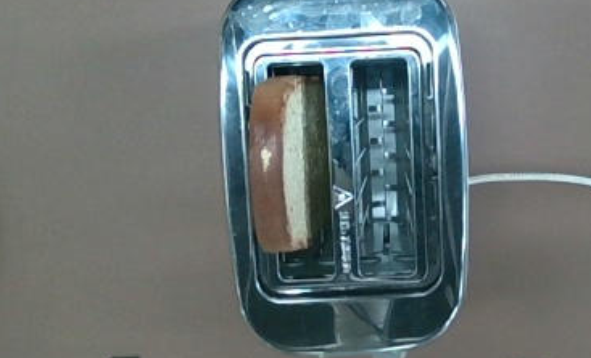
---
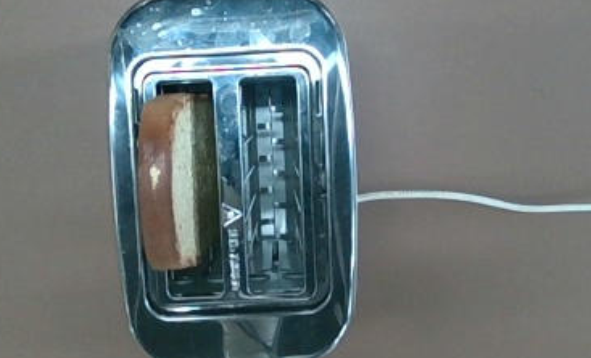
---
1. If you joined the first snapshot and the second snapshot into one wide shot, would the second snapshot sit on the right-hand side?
yes
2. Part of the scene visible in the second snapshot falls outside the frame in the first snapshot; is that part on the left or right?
right
